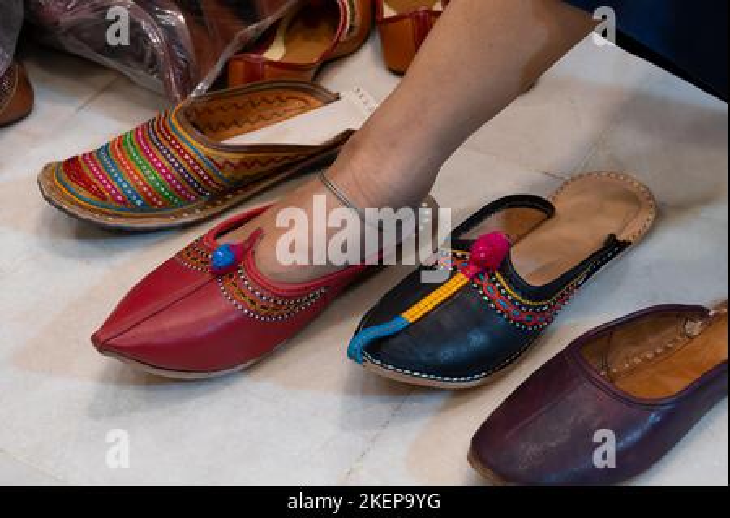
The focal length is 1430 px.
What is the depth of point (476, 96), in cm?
92.4
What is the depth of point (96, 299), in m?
1.033
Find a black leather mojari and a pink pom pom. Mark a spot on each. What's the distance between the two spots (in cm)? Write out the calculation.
Black leather mojari: at (502, 289), depth ≈ 91.8 cm
Pink pom pom: at (489, 252), depth ≈ 91.2 cm
Gap in the image plane ≈ 2.5 cm
Depth gap = 91.8 - 91.2 = 0.6 cm
Distance = √(gap in the image plane² + depth gap²) = √(2.5² + 0.6²) = 2.6 cm
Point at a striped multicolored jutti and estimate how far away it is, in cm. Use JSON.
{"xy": [188, 156], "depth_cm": 104.1}
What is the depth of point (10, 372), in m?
0.989
